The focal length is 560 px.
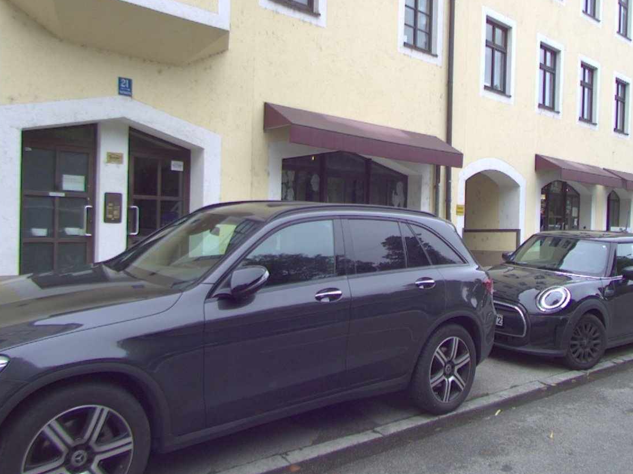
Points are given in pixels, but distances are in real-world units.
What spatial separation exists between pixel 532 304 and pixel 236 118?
5.66m

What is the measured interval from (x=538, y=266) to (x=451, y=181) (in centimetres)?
655

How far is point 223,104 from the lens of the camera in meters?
9.25

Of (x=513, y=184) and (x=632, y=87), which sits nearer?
(x=513, y=184)

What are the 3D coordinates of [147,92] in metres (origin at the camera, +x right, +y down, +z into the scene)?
(-2.52, -2.08, 8.40)

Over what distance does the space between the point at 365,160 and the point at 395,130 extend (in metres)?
1.17

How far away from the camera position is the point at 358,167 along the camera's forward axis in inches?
494

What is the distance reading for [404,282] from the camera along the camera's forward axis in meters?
4.21

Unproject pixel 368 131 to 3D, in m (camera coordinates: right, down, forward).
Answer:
(1.00, -1.95, 10.70)

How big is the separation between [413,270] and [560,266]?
10.7 feet

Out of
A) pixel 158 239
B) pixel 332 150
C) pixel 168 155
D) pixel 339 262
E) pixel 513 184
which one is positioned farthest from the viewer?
pixel 513 184

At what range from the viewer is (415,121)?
12.5 meters

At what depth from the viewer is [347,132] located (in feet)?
33.0

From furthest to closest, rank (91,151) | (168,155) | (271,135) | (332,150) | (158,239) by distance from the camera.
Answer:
1. (332,150)
2. (271,135)
3. (168,155)
4. (91,151)
5. (158,239)

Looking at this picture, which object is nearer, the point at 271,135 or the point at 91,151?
the point at 91,151

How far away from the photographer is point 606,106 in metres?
18.9

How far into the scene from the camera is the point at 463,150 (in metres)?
12.4

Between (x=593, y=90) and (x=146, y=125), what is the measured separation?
1605 cm

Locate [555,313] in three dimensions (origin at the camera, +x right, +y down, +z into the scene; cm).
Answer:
(248, 76, 578)

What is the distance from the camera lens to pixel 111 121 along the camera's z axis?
8390mm

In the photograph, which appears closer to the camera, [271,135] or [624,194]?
[271,135]

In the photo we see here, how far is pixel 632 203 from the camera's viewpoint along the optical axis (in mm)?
20848

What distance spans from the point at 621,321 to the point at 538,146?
35.0 feet
